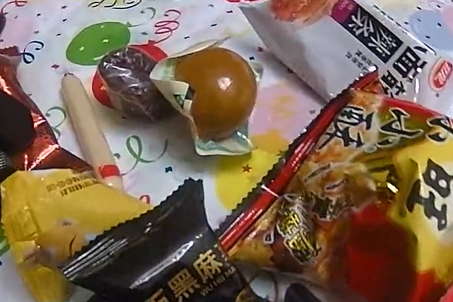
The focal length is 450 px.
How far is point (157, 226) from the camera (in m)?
0.13
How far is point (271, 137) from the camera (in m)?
0.21
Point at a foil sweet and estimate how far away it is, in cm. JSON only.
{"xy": [130, 83], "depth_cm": 19.5}
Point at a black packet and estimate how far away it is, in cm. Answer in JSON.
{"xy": [185, 291], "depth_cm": 12.4}
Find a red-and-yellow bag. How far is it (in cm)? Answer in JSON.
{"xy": [381, 202], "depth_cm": 13.2}
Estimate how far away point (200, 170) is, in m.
0.20
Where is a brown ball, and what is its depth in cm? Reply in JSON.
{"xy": [221, 92], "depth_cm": 18.6}
